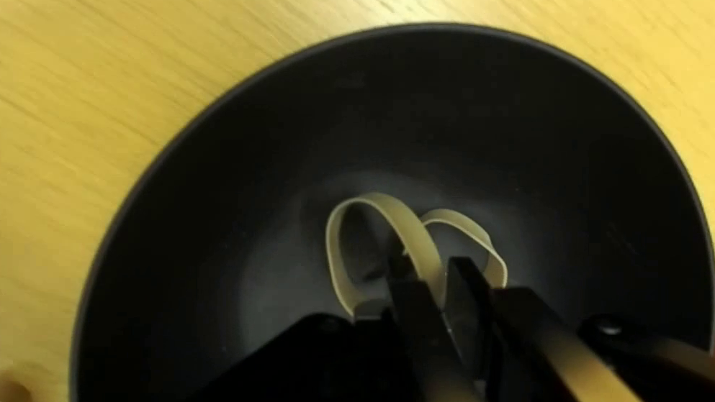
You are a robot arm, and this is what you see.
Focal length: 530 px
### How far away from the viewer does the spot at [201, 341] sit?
6.6 inches

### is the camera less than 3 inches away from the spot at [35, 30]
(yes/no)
no

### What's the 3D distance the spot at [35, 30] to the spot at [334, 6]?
3.6 inches

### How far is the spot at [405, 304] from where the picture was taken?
4.9 inches

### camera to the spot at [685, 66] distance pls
8.4 inches

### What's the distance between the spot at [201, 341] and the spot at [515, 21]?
6.1 inches

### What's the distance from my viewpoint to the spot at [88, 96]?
6.5 inches

